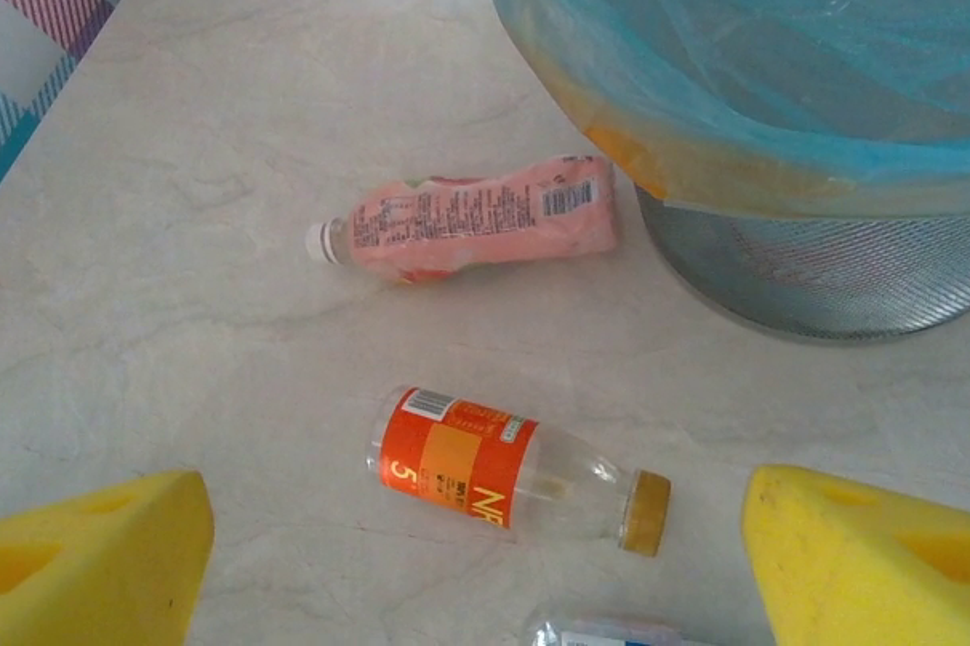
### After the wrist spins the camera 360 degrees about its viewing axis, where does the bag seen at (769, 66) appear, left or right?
right

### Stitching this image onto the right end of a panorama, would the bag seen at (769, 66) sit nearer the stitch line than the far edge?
no

